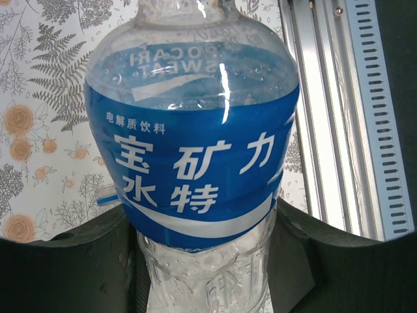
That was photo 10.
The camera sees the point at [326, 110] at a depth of 341 mm.
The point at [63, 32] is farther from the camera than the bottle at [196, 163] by 293 mm.
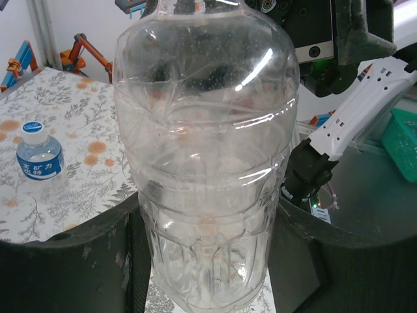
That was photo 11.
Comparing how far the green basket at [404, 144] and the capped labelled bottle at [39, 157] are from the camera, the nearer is the capped labelled bottle.
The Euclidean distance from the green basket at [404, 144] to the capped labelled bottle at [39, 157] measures 911 mm.
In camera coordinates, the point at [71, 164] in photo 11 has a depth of 537 mm.
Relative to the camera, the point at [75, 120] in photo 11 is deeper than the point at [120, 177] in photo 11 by 89 mm.
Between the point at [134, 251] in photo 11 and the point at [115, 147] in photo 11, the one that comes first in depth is the point at [134, 251] in photo 11.
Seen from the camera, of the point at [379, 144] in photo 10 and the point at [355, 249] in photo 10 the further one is the point at [379, 144] in photo 10.
